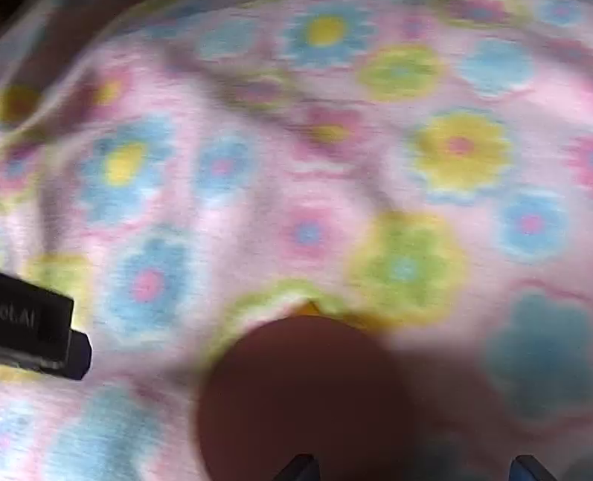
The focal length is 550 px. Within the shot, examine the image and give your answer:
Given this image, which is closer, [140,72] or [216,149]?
[216,149]

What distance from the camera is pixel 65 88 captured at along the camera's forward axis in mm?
342

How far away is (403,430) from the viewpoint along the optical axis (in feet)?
0.429

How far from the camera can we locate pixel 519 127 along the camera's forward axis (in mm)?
257

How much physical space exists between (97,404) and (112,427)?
15mm

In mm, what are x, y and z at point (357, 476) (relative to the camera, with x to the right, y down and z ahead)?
(14, 57, 127)

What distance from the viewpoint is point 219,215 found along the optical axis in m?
0.257

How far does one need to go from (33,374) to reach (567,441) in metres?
0.225

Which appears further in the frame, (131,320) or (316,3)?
(316,3)

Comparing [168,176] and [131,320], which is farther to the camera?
[168,176]

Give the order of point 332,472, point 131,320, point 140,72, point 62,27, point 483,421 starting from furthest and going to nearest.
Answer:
point 62,27 → point 140,72 → point 131,320 → point 483,421 → point 332,472

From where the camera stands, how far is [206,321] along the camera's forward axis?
0.231m

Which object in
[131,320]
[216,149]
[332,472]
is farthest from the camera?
[216,149]

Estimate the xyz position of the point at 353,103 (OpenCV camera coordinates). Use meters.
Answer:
(0.029, -0.075, 0.298)

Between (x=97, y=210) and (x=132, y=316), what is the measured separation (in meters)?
0.072

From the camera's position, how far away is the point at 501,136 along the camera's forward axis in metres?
0.255

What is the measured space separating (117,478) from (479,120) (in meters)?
0.231

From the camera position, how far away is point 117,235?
269mm

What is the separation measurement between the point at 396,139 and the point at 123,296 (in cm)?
14.8

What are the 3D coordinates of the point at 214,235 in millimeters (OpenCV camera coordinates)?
(-37, -3, 253)

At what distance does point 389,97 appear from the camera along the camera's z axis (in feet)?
0.974

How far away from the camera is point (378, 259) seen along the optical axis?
0.232 m

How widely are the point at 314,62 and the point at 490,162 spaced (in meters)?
0.137
